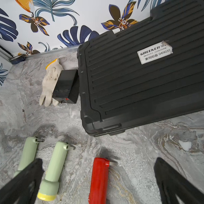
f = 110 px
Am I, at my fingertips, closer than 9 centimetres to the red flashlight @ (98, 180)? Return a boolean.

false

